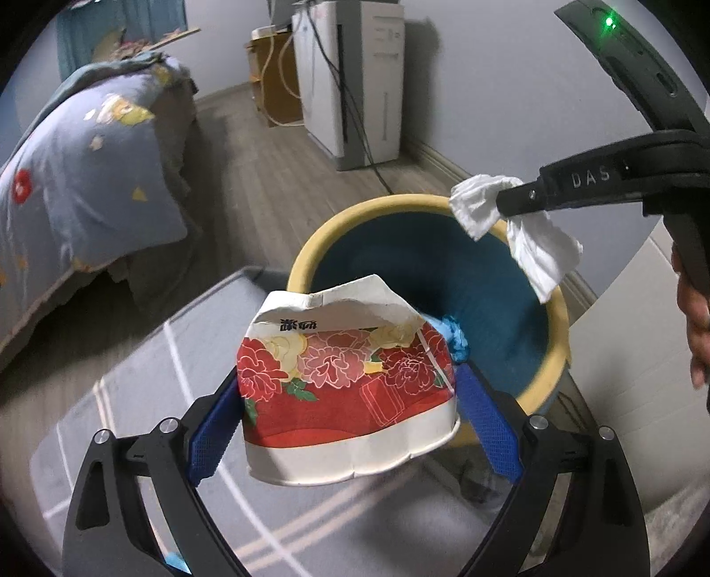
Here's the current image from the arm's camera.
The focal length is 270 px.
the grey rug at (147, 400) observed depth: 19.4 cm
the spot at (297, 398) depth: 9.5 cm
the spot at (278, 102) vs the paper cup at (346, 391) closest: the paper cup at (346, 391)
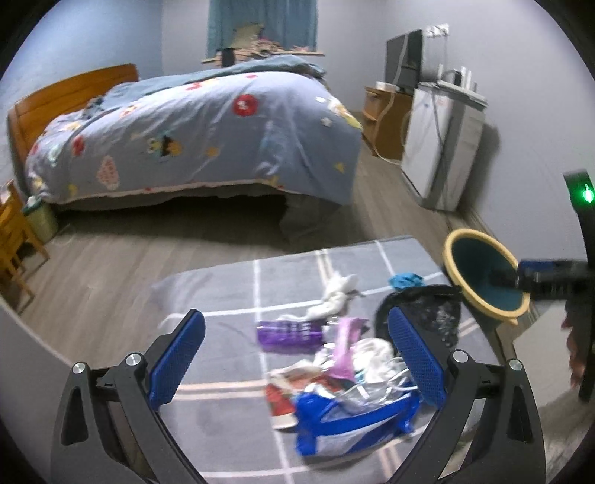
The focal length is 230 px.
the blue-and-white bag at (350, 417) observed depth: 16.5 cm
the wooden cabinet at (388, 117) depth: 127.7 cm
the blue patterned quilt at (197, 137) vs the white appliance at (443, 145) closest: the blue patterned quilt
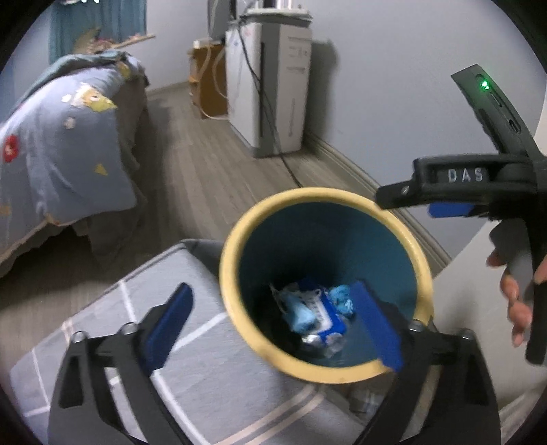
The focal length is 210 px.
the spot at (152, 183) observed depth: 72.8 cm
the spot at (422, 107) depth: 39.2 cm
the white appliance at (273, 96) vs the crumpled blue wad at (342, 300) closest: the crumpled blue wad
